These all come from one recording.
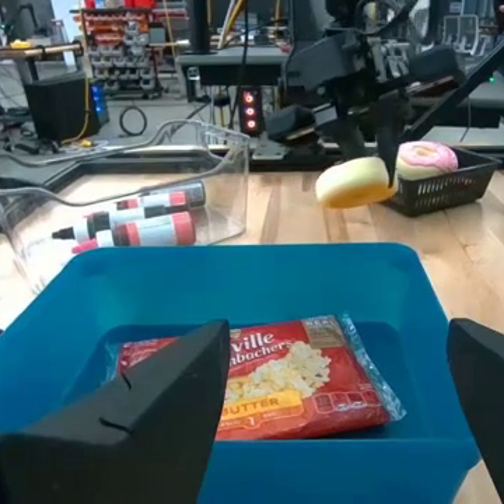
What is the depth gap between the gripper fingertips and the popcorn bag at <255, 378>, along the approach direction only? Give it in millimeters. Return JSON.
{"answer_mm": 146}
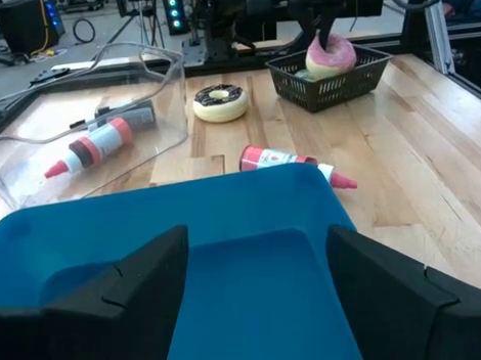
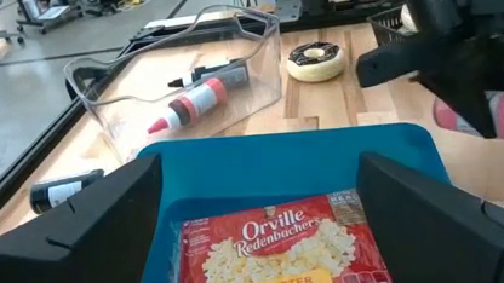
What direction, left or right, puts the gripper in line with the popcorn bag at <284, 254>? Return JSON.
{"answer": "right"}
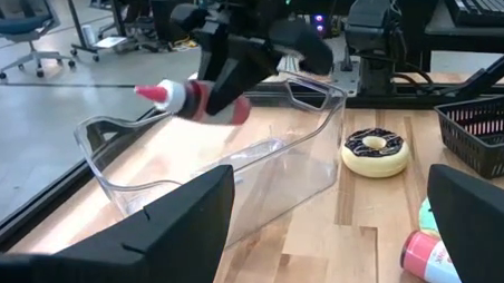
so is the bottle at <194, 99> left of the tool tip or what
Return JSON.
{"answer": true}
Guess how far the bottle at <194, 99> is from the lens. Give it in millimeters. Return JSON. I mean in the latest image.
{"answer_mm": 329}
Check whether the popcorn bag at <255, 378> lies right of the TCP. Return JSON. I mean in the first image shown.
{"answer": false}
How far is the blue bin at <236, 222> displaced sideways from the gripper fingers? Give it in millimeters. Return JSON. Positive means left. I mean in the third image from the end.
{"left_mm": 4}
